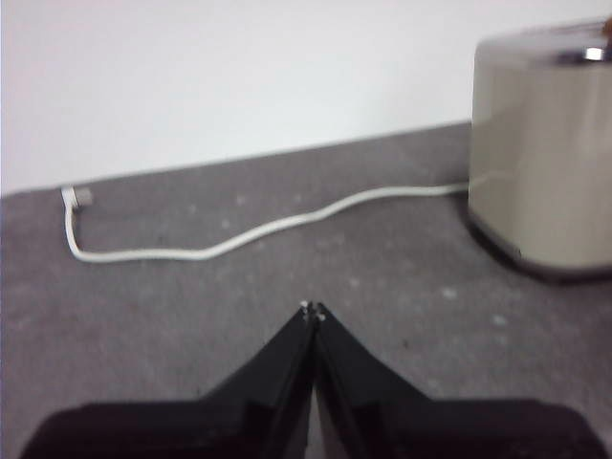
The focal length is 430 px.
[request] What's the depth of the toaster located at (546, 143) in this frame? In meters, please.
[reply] 0.298m from the camera.
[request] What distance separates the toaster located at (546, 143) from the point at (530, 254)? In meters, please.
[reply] Approximately 0.089m.
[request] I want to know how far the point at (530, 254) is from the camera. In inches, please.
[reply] The depth is 13.4in.
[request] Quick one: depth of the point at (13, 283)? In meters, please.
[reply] Somewhere near 0.451m.
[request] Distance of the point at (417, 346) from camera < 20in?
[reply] Yes
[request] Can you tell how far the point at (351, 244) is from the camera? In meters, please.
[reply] Somewhere near 0.440m.
